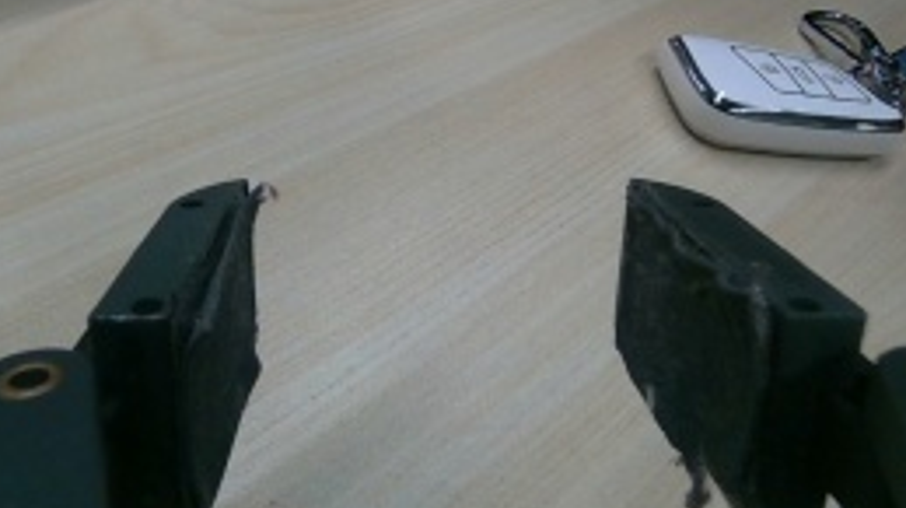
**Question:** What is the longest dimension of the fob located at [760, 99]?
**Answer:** 70 millimetres

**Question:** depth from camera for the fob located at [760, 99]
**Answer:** 217 millimetres

